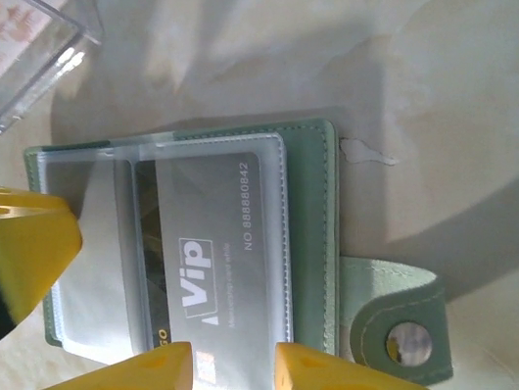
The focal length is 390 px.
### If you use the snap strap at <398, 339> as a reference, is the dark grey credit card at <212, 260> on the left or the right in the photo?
Left

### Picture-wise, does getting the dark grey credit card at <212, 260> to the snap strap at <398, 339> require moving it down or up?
Down

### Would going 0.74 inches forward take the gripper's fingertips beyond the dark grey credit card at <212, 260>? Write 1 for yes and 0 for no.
0

